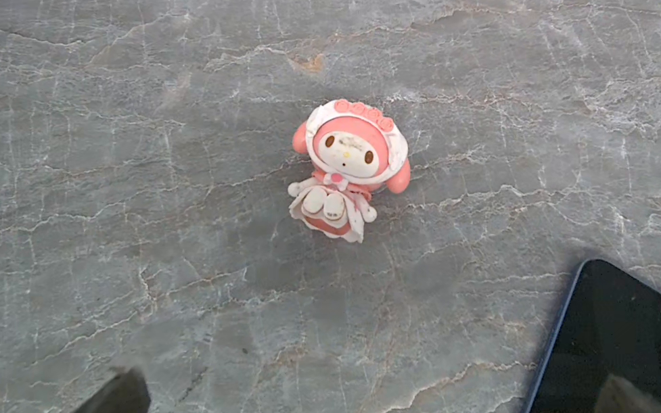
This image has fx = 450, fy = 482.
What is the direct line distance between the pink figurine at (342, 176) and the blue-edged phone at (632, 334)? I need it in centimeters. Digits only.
15.6

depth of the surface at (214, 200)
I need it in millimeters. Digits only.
242

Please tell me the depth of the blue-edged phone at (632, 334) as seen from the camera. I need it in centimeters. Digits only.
21.6

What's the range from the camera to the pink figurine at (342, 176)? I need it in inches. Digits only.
8.3

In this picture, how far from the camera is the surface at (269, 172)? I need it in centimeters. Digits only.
24.5

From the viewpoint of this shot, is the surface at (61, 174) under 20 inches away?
Yes.

